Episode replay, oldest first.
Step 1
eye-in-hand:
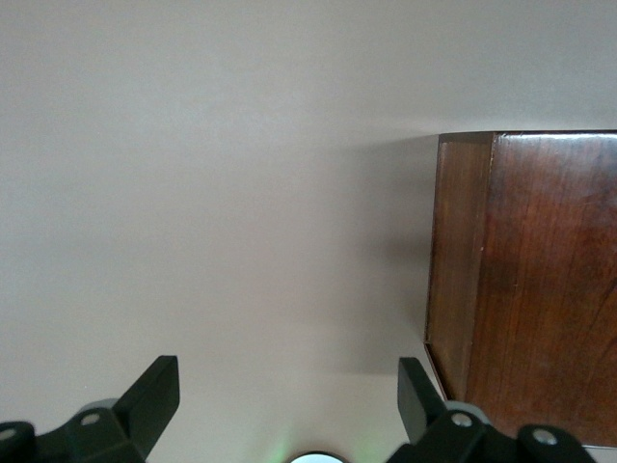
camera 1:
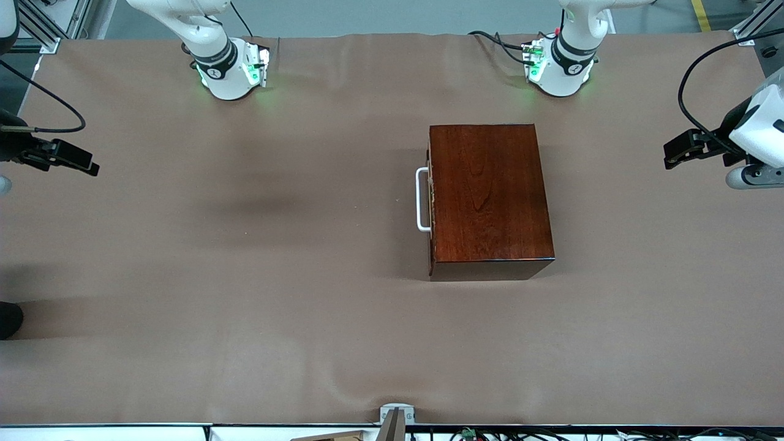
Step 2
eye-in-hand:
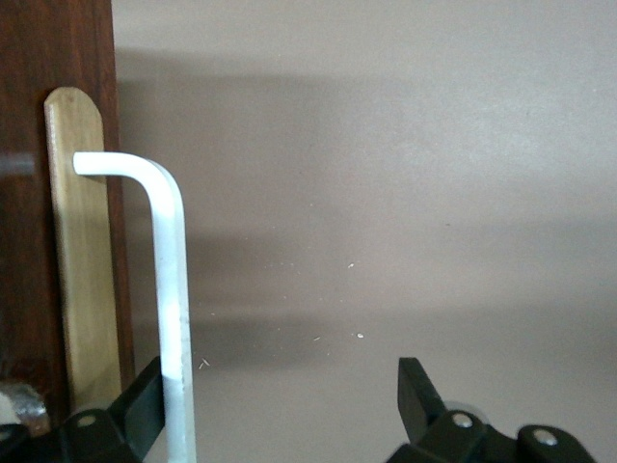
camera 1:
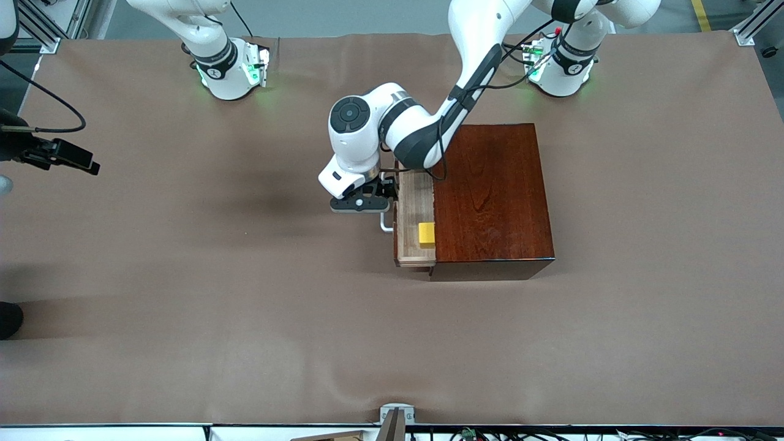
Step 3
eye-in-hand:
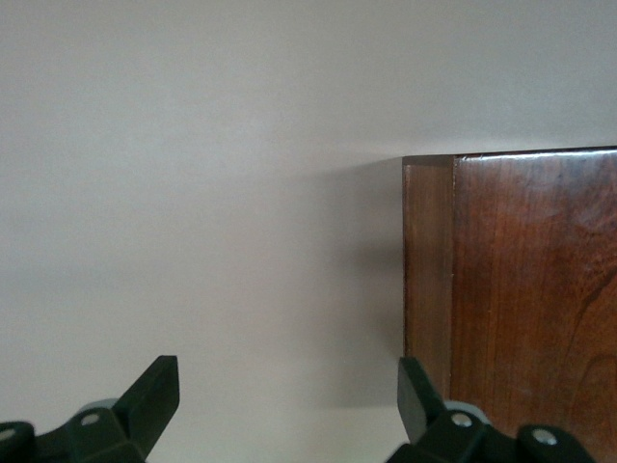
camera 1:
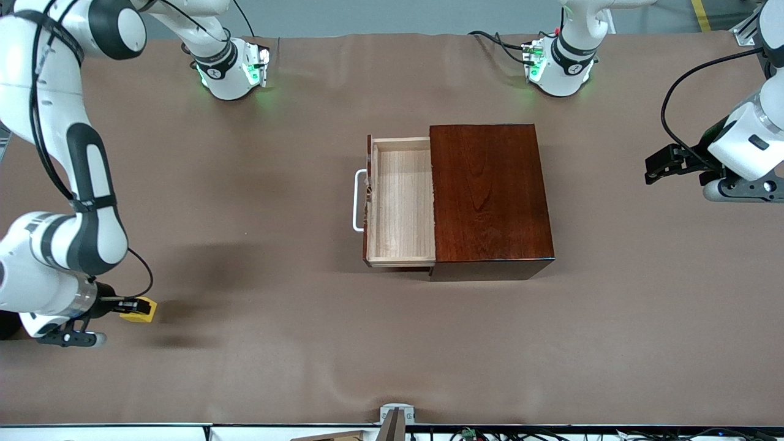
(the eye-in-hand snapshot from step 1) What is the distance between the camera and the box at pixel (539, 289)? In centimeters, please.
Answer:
about 37.6 centimetres
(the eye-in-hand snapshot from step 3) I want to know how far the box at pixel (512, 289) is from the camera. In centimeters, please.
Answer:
about 35.9 centimetres
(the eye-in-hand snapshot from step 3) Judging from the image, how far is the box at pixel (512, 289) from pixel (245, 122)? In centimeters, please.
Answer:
about 40.4 centimetres
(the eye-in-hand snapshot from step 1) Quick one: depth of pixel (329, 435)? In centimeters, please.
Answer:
about 69.4 centimetres
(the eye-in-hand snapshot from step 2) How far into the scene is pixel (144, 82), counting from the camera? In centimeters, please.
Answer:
about 26.1 centimetres
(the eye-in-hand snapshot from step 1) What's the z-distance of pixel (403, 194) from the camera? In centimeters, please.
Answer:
about 57.5 centimetres
